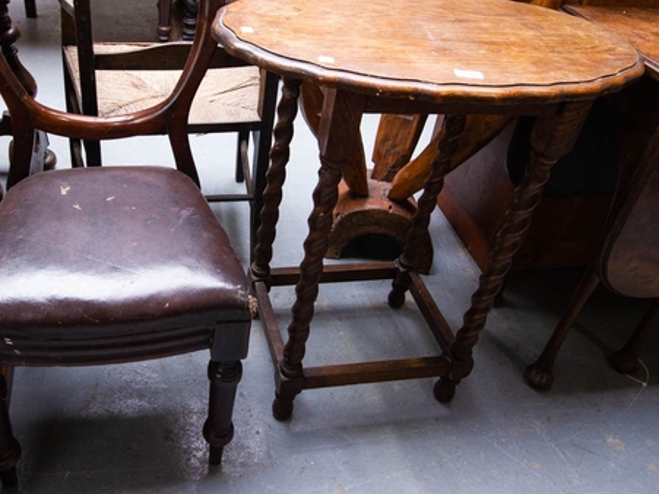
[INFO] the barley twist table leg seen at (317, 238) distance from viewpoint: 1.64 m
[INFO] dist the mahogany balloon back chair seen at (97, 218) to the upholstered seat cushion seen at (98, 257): 0.10 m
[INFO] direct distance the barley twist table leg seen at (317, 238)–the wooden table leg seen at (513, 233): 0.36 m
